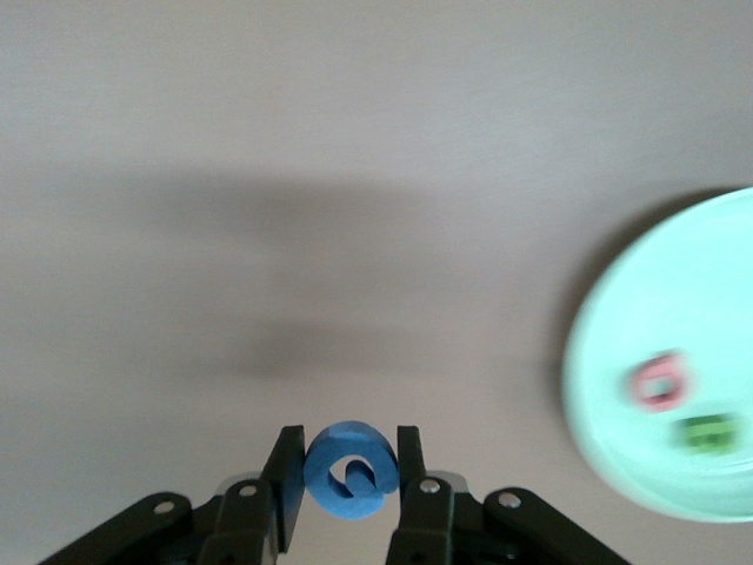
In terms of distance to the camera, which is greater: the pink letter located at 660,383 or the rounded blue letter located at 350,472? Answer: The pink letter
